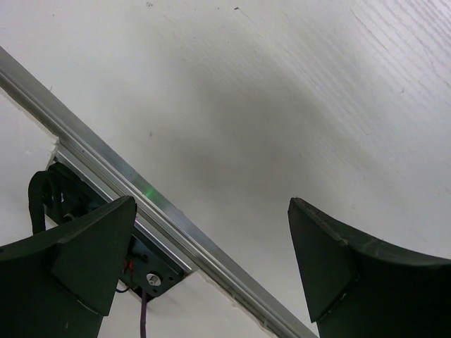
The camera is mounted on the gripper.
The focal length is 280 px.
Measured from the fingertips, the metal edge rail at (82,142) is 0.208m away.
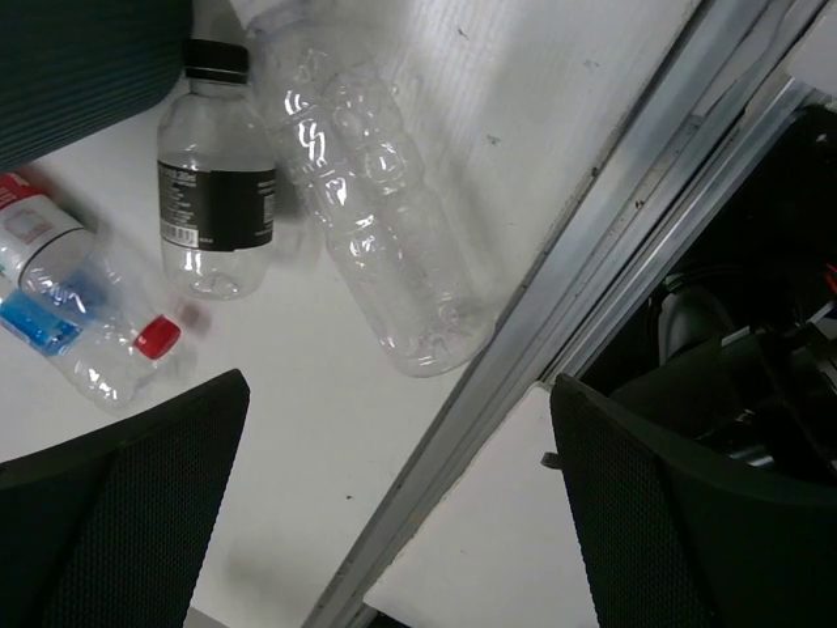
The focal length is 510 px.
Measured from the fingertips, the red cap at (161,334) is 0.315m away.
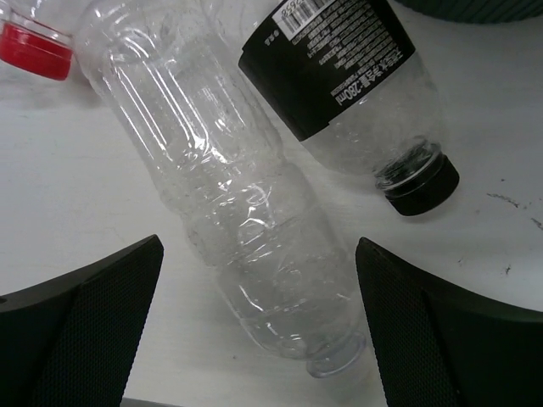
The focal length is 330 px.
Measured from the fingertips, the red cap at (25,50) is 0.152m away.
